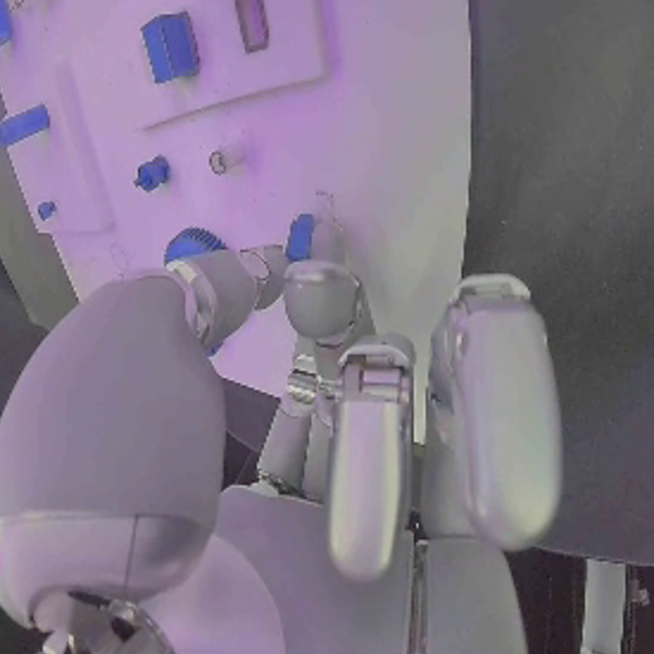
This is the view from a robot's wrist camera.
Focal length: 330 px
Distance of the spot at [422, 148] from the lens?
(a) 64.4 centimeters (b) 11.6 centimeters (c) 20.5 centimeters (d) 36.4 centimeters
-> (b) 11.6 centimeters
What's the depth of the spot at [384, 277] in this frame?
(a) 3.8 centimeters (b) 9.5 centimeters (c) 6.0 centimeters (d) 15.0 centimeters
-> (d) 15.0 centimeters
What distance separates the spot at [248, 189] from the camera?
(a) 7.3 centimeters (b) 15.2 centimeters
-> (b) 15.2 centimeters
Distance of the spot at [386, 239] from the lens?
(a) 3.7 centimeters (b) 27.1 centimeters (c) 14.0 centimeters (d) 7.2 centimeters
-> (c) 14.0 centimeters
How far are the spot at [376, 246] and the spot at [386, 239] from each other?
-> 0.5 centimeters
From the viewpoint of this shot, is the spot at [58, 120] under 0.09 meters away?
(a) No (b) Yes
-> (a) No
